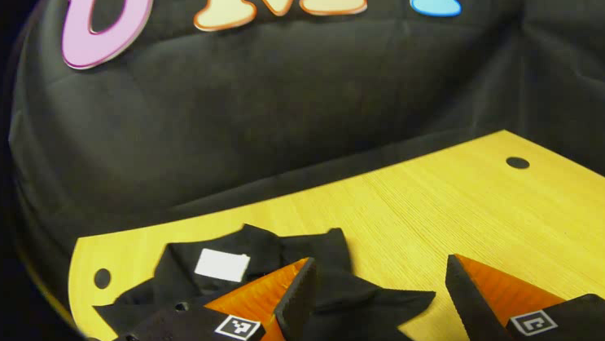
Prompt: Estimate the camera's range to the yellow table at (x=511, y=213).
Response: 28.3 centimetres.

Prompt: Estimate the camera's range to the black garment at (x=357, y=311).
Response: 22.5 centimetres.

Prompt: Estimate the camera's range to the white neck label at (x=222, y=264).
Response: 31.1 centimetres.

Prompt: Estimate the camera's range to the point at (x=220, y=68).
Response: 42.3 centimetres.

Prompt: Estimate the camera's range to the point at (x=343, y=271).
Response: 27.2 centimetres.

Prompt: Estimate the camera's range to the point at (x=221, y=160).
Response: 49.0 centimetres.

